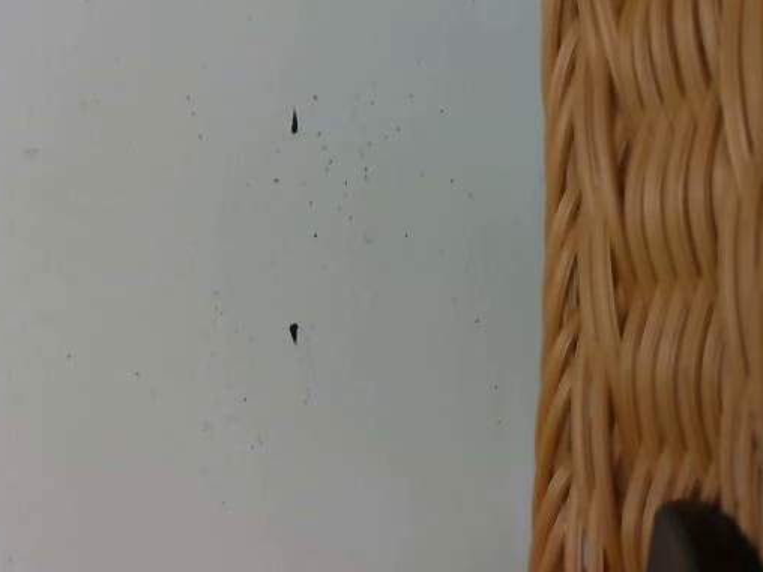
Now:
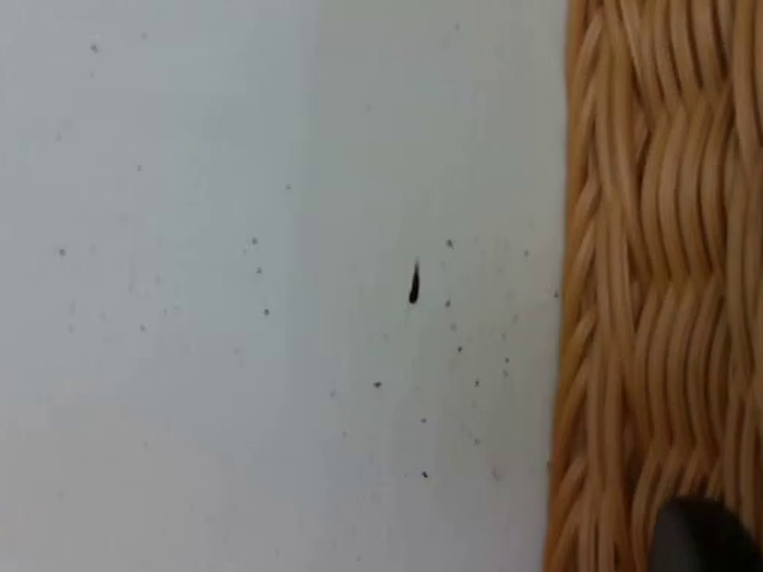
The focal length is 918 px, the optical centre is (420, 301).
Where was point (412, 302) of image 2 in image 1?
[293, 132]
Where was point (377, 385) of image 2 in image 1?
[274, 179]
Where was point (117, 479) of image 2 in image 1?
[130, 226]
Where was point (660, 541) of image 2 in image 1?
on the gripper
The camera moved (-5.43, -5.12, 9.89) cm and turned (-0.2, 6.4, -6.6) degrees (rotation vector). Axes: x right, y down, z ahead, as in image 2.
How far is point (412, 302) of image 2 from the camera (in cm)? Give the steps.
Match in image 1: (293, 132)
Lens distortion: small
Corrected for the turn = (293, 132) rotated by (0.2, -6.4, 6.6) degrees = (208, 105)
Parallax in x = 208 - 412 = -204 px
Pixels from centre = 208 - 420 = -212 px
Depth = (focal length * move right - pixels from centre * move ahead) / parallax = (918 * (-5.43) - (-212) * 9.89) / (-204) = (-4984.74 - (-2096.68)) / (-204) = -2888.06 / (-204) = 14.2 cm
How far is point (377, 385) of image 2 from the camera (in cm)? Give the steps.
Match in image 1: (274, 179)
Lens distortion: small
Corrected for the turn = (274, 179) rotated by (0.2, -6.4, 6.6) degrees = (182, 150)
Parallax in y = 150 - 385 = -235 px
Pixels from centre = 150 - 301 = -151 px
Depth = (focal length * move down - pixels from centre * move ahead) / parallax = (918 * (-5.12) - (-151) * 9.89) / (-235) = (-4700.16 - (-1493.39)) / (-235) = -3206.77 / (-235) = 13.6 cm
